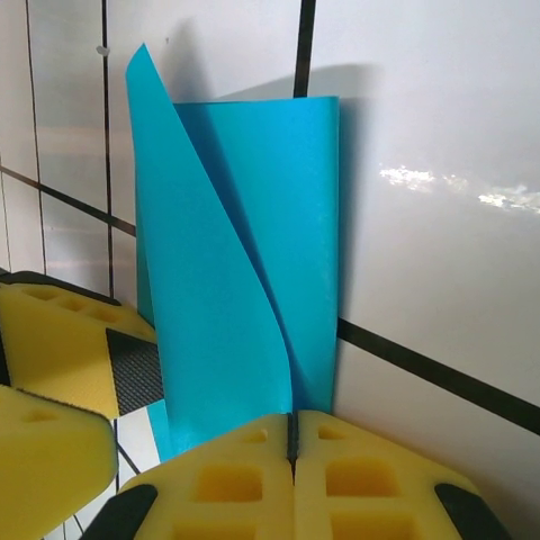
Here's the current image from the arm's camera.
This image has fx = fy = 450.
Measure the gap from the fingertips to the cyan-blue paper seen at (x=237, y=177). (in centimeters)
~5.7 cm
